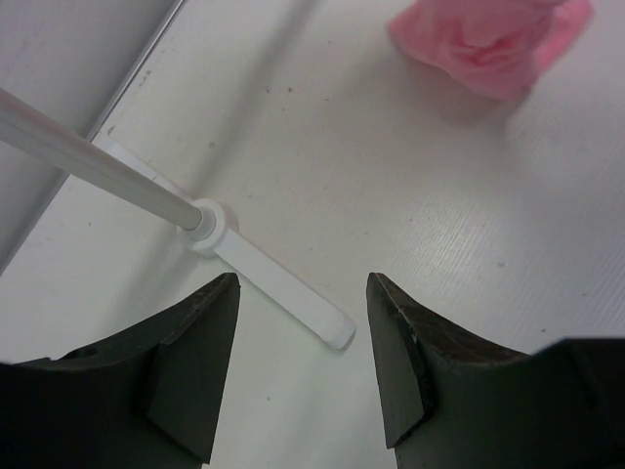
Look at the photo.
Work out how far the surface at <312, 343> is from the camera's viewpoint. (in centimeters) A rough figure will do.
36 cm
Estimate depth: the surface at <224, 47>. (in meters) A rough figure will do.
0.46 m
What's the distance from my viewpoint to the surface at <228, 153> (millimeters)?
425 mm
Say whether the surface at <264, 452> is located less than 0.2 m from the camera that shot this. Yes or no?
no
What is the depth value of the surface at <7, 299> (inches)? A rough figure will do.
18 in
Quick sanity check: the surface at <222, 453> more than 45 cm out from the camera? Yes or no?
no
